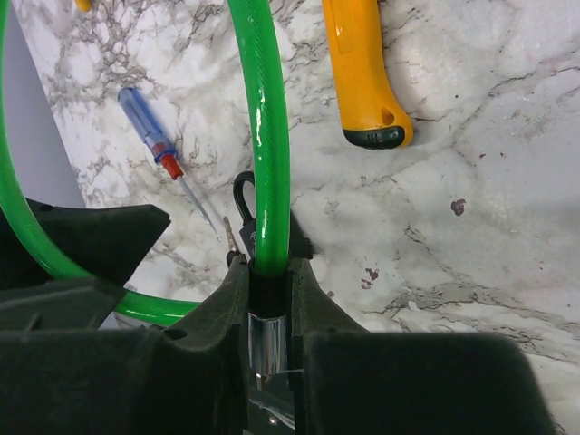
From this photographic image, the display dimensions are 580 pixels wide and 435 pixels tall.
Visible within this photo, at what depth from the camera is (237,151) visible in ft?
1.00

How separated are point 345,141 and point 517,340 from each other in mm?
152

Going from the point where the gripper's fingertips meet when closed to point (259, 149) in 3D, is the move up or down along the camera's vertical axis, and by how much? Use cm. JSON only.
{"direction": "up", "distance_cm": 4.3}

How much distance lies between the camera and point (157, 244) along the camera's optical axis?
481 mm

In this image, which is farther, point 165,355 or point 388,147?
point 388,147

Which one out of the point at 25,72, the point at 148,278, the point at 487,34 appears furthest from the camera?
the point at 25,72

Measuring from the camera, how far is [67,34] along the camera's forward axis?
0.47 m

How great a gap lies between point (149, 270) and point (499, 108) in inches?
19.64

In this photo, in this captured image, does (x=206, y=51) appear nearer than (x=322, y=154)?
No

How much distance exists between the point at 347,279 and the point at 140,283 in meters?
0.43

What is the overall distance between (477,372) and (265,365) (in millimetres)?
100

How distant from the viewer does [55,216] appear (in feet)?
0.66

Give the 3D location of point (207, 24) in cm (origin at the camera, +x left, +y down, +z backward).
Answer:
(6.8, -15.6, -28.0)

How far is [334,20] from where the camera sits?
0.19 metres

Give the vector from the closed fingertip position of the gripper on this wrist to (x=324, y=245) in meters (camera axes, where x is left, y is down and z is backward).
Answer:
(-0.030, 0.000, -0.122)

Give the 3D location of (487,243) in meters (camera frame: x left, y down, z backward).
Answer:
(-0.105, 0.013, -0.190)

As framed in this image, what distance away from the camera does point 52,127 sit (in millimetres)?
647

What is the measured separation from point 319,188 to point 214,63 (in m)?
0.14

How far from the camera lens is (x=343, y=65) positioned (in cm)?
19.0

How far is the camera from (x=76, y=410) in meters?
0.03

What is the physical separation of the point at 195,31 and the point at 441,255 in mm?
260

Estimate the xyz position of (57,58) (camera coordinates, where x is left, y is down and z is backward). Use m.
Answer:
(0.346, -0.238, -0.516)

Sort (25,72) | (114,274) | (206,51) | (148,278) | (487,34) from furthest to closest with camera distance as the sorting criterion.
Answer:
(25,72)
(148,278)
(206,51)
(114,274)
(487,34)

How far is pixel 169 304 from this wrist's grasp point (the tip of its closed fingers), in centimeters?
5.4

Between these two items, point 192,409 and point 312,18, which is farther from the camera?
point 312,18

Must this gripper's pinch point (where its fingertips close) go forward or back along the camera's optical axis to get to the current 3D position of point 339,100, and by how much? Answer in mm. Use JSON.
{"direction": "forward", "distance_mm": 50}

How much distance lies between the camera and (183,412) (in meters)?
0.05
